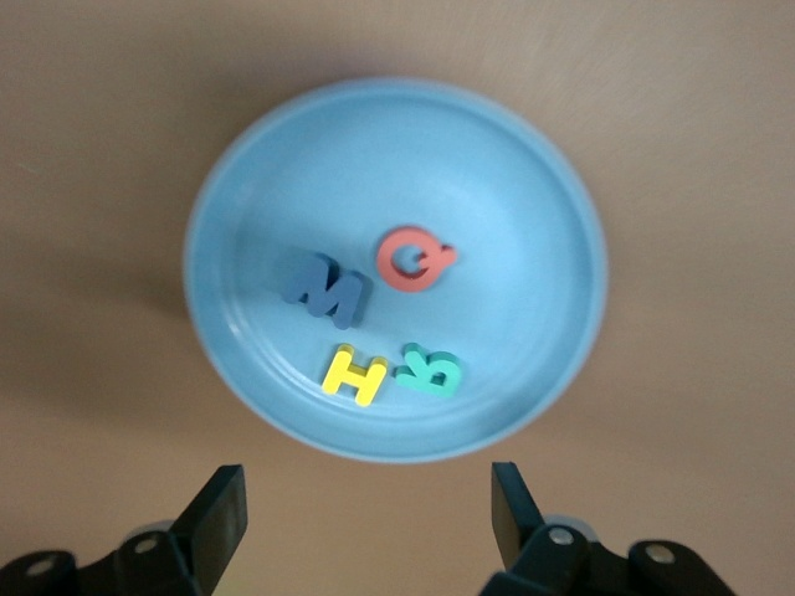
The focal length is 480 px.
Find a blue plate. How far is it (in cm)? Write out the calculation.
Pixel: (522, 186)
Edge pixels: (184, 271), (606, 271)
Apparent size = 606 - 184 = 422 px
Real size: about 19.7 cm
Distance from the camera = focal length * real size / apparent size = 480 * 19.7 / 422 = 22.4 cm
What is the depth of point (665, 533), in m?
0.32
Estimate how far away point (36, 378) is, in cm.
29.0
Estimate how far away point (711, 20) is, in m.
0.19
